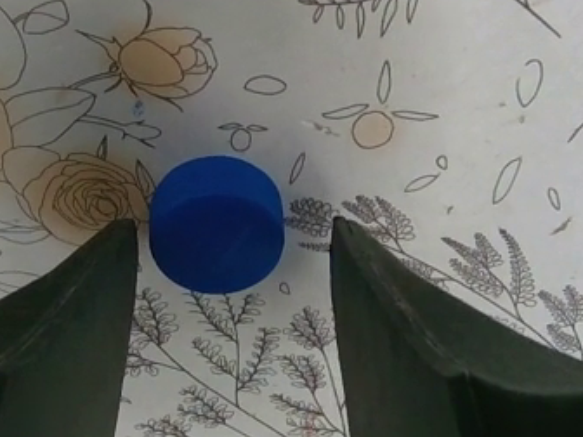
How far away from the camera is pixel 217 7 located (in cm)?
12.7

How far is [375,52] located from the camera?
5.35 inches

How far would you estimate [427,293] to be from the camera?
104mm

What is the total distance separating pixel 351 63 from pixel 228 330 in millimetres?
80

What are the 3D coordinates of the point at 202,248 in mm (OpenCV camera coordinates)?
(-19, 6, 146)

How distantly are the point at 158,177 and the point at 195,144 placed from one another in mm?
12

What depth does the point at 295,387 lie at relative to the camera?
0.20 m

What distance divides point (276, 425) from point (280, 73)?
0.11 m

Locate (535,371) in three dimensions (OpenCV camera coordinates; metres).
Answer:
(0.025, 0.015, 0.073)

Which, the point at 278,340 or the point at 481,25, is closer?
the point at 481,25

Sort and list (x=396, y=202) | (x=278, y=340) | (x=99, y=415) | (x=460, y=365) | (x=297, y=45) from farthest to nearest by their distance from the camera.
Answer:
(x=278, y=340) → (x=396, y=202) → (x=297, y=45) → (x=99, y=415) → (x=460, y=365)

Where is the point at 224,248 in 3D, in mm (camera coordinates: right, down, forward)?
(-14, 6, 146)

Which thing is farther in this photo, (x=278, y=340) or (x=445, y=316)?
(x=278, y=340)

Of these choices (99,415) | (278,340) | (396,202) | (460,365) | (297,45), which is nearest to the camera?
(460,365)

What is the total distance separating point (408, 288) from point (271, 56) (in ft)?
0.18

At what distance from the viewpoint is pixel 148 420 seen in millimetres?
201

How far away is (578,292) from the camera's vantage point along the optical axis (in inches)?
7.21

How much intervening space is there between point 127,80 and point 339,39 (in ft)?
0.14

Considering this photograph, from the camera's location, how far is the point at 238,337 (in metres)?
0.18

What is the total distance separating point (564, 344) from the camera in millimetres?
195

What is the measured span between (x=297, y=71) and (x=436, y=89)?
0.03 metres

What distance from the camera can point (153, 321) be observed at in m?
0.18

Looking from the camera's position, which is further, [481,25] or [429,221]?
[429,221]
